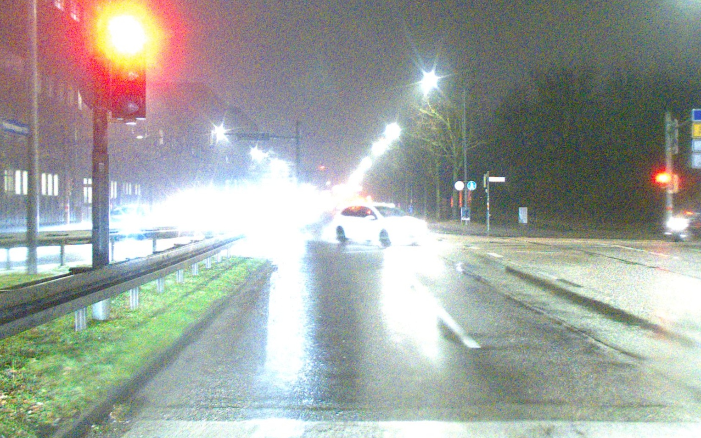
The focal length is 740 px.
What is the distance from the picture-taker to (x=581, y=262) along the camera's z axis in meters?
19.1

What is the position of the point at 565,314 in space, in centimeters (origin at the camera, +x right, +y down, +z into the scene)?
(313, 132, 1073)

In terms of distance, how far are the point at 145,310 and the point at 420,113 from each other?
49.9 metres

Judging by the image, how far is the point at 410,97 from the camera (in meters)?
58.4

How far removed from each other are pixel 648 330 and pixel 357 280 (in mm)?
6710

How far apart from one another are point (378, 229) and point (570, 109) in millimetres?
46929

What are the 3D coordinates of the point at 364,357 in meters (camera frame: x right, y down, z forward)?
(0.14, 1.37, 7.76)

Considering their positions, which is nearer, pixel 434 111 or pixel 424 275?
pixel 424 275

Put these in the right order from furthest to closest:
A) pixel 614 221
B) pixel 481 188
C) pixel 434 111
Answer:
pixel 434 111 > pixel 481 188 > pixel 614 221

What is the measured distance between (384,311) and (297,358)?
3.59 m

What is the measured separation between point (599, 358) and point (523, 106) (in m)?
69.5

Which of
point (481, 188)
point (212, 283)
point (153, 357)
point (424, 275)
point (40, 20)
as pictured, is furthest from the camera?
point (481, 188)

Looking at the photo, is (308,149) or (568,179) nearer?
(308,149)

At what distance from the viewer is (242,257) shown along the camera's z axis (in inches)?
704

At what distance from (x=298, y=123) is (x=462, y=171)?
13.8m

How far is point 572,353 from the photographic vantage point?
311 inches

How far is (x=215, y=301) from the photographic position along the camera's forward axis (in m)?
10.7

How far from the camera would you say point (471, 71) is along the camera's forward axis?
55.2 metres

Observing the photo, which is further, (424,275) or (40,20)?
(424,275)

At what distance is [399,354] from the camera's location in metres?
7.91

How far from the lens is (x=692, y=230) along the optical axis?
3145 centimetres

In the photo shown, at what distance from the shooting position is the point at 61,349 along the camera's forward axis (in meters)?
6.71

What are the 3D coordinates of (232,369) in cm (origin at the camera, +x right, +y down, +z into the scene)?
(-116, 141, 729)
